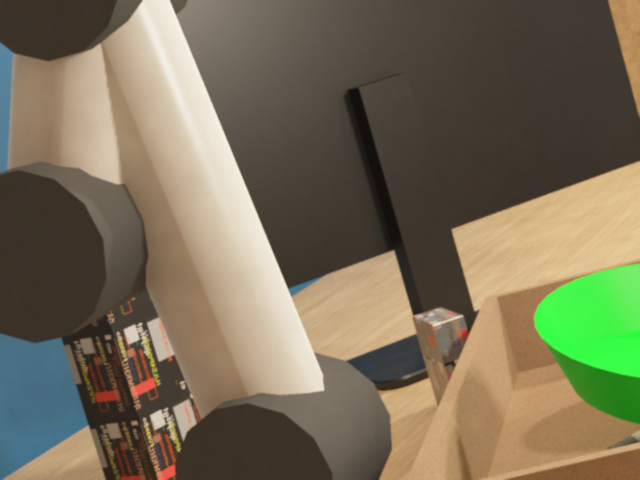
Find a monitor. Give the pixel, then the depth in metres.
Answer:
[408, 128], 1.875 metres

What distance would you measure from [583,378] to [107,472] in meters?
0.475

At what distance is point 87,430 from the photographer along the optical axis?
2.055 m

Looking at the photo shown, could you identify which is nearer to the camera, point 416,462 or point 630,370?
point 416,462

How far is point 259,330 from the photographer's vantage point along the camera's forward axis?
1.213 m

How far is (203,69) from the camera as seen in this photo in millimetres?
1813

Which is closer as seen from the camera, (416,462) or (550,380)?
(416,462)

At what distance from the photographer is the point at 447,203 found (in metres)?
1.923

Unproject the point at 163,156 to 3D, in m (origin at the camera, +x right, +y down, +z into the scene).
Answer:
(-0.098, -0.052, 1.200)

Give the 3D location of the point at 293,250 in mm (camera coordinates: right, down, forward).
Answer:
(-26, 10, 1852)

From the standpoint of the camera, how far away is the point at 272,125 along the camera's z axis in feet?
6.047

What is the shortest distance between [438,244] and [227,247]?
2.300 feet

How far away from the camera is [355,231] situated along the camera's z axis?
1880 mm

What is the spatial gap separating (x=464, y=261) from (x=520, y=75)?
1.700 ft

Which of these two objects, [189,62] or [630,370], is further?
[630,370]

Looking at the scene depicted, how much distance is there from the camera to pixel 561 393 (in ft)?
5.258

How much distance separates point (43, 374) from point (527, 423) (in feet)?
2.201

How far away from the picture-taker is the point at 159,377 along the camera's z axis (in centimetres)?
156.5
